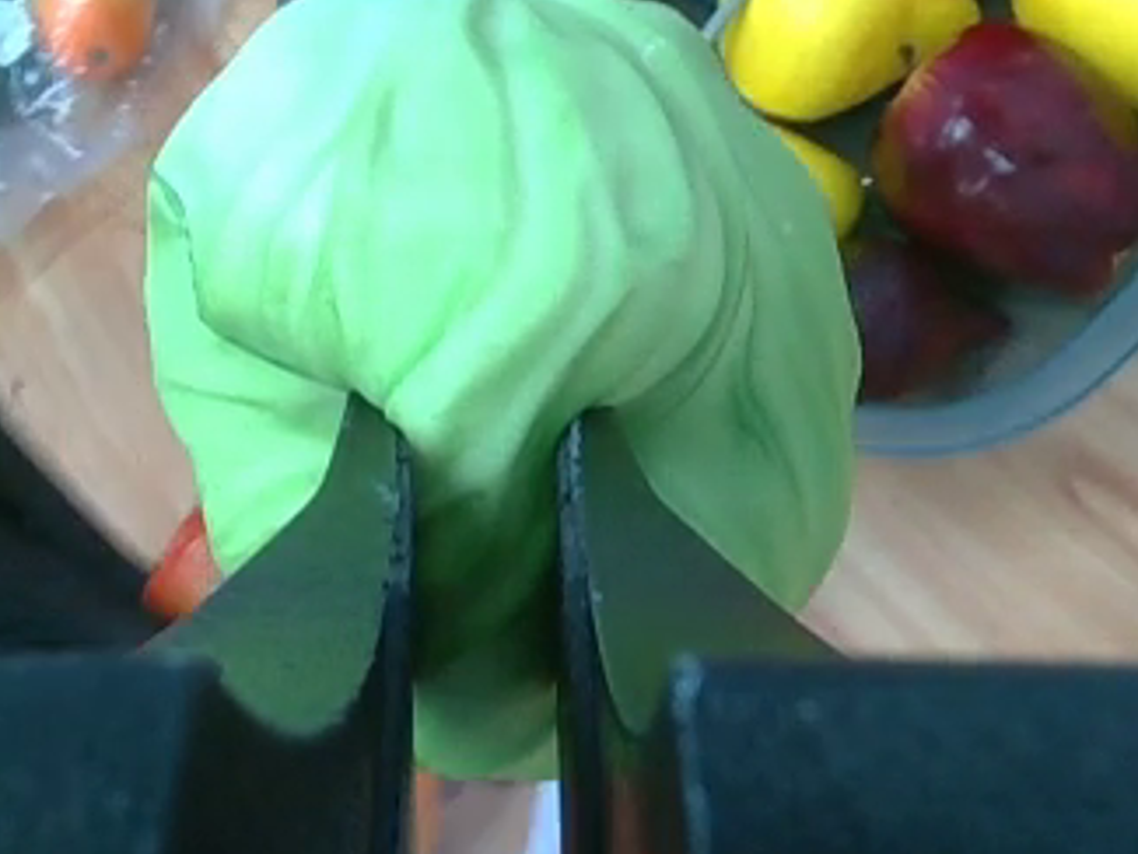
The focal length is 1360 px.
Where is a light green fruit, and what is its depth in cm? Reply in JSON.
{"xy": [498, 232], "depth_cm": 12.7}
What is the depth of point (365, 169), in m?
0.131
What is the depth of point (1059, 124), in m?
0.392
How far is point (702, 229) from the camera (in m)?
0.134
